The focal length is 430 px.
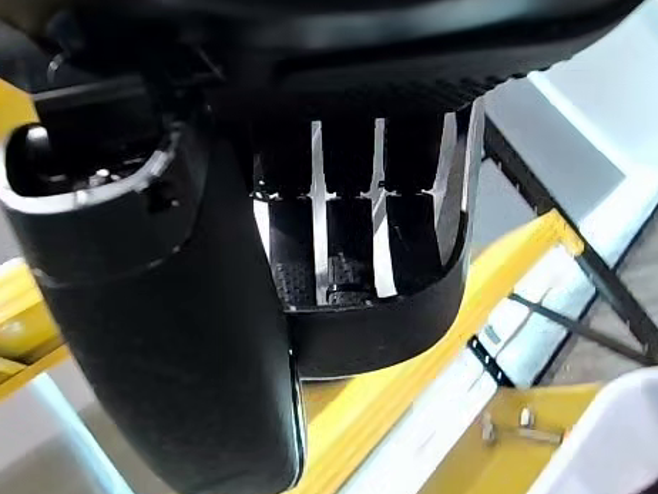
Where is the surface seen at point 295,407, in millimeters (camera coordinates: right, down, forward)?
(-8, 37, 100)

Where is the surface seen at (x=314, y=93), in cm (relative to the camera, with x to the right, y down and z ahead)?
(-0.2, -2.3, 6.4)

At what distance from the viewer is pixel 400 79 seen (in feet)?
0.212

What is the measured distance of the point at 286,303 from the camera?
10.0 centimetres

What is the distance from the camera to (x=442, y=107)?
7.5cm

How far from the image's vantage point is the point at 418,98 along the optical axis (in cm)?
7.1

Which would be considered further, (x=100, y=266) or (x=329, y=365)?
(x=329, y=365)

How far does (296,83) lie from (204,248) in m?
0.028

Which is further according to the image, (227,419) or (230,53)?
(227,419)

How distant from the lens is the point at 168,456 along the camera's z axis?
86 mm

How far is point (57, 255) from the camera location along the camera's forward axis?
55 millimetres

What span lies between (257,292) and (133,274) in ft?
0.069

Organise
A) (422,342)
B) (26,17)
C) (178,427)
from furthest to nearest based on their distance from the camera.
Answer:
(422,342) > (178,427) > (26,17)

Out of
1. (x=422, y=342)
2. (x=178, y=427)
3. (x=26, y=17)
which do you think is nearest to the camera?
(x=26, y=17)

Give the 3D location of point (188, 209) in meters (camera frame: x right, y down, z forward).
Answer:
(-0.020, -0.005, 0.059)

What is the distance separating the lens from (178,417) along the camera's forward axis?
0.079 meters

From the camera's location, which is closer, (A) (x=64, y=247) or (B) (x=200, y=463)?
(A) (x=64, y=247)

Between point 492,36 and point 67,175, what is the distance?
0.060 metres

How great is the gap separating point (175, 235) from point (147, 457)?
0.055 meters

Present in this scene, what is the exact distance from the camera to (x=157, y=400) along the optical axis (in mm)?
75

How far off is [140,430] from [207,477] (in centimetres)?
2.3

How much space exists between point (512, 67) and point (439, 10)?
0.017m

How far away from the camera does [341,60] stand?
60 mm
